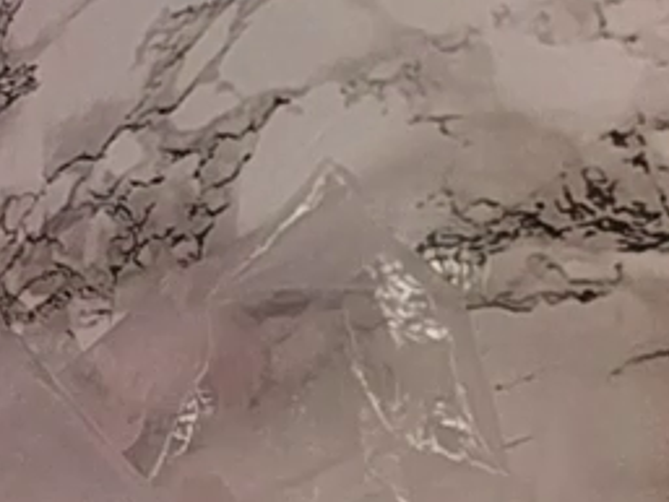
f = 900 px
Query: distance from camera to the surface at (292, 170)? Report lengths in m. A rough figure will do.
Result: 0.20 m, roughly.
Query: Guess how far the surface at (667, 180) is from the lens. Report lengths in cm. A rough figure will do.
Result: Maybe 14 cm.
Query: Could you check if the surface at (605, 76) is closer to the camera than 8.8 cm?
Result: no
